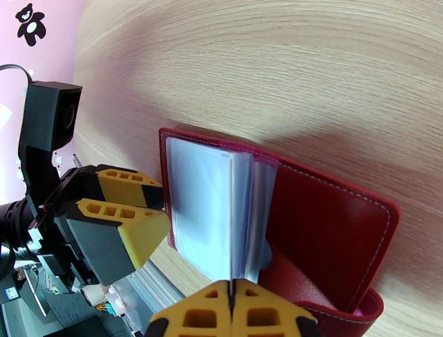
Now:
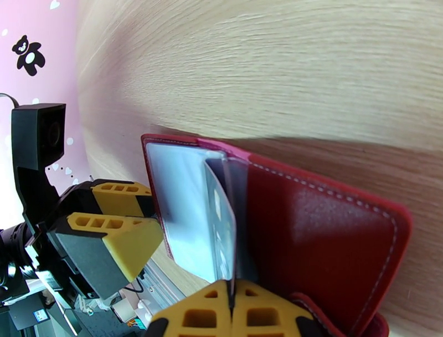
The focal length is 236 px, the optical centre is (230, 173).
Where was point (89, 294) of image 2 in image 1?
[89, 279]
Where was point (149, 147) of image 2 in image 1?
[170, 141]
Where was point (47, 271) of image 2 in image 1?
[51, 256]
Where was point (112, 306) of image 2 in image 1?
[82, 289]
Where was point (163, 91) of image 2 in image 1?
[193, 90]
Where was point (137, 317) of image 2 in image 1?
[107, 302]
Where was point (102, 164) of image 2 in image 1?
[93, 145]
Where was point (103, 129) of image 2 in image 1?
[103, 112]
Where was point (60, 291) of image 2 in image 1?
[61, 275]
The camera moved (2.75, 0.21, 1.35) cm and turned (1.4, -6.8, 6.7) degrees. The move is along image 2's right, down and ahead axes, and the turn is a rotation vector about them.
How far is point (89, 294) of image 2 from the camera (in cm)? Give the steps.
Same point in image 1: (89, 279)
Lens distortion: too large to triangulate
Depth ≈ 12.7 cm
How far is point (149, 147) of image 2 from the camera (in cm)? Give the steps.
Same point in image 1: (170, 141)
Lens distortion: too large to triangulate
Depth ≈ 13.9 cm
